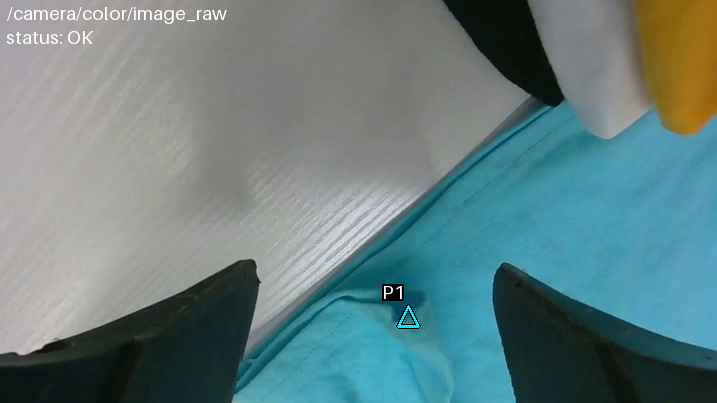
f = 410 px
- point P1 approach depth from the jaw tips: 1.5 cm
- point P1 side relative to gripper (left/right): right
